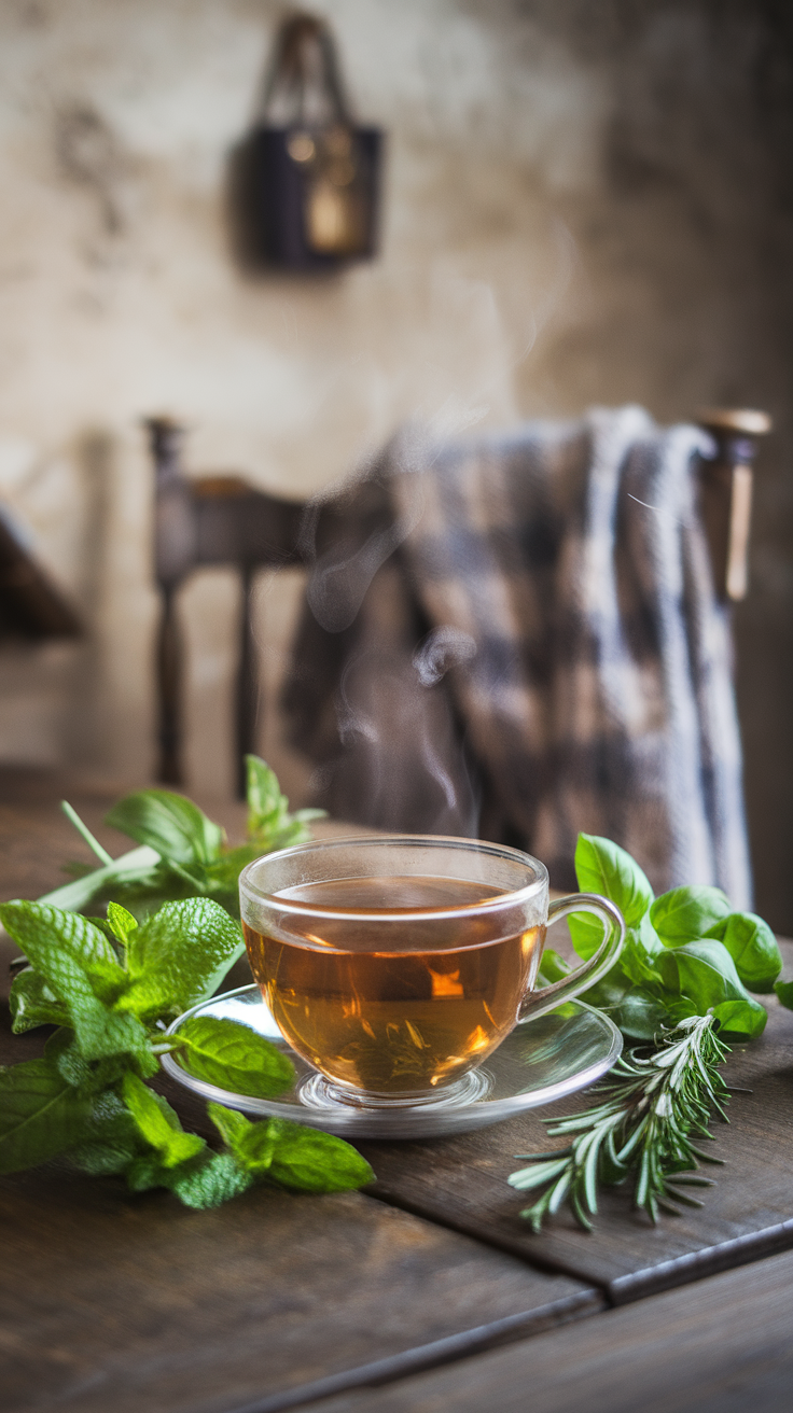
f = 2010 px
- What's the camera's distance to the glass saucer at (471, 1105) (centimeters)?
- 62.1 centimeters
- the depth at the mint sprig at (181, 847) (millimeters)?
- 789 millimeters
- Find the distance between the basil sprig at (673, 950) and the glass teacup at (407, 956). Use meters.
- 0.113 meters
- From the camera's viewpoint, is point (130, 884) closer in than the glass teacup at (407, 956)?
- No
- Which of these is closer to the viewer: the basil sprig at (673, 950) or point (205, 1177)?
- Point (205, 1177)
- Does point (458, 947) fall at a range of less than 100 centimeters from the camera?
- Yes
